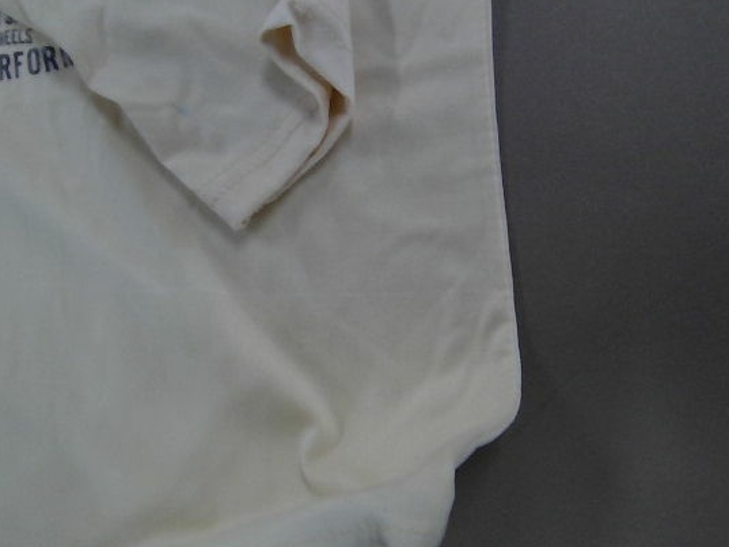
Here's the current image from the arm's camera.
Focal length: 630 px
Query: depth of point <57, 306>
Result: 23.8 centimetres
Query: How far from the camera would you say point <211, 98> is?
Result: 22.6 centimetres
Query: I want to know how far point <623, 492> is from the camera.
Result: 21.1 centimetres
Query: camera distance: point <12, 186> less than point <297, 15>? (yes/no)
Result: No
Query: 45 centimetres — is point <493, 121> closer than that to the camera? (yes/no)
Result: Yes
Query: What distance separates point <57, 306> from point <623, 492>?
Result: 21.4 centimetres
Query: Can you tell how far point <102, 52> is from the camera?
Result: 22.6 centimetres
